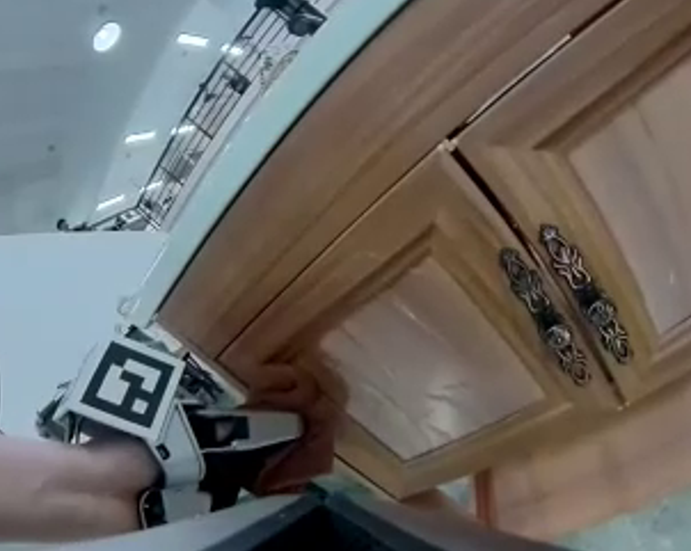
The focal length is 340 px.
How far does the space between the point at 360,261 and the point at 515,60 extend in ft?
0.525

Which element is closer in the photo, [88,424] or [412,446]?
[88,424]

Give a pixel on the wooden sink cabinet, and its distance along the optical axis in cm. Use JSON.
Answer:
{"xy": [609, 193], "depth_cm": 19.9}

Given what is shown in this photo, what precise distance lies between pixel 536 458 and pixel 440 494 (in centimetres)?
21.0

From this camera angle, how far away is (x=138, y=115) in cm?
562.7

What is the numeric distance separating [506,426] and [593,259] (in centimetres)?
17.8

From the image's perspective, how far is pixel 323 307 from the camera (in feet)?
0.889

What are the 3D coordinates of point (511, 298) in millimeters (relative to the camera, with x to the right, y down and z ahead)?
(119, 14, 235)

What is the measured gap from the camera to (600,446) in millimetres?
445

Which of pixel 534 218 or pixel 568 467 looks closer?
pixel 534 218

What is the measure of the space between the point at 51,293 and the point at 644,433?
188.26 inches

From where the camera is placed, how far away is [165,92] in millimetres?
5715

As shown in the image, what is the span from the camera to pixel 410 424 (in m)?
0.322

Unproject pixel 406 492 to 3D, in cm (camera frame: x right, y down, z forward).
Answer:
(7.7, 26.1, 36.4)

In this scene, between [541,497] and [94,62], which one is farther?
[94,62]

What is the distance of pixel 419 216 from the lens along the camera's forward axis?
22.5 cm

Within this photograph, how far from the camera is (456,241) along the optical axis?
22.8 centimetres

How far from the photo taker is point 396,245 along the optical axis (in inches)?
9.35
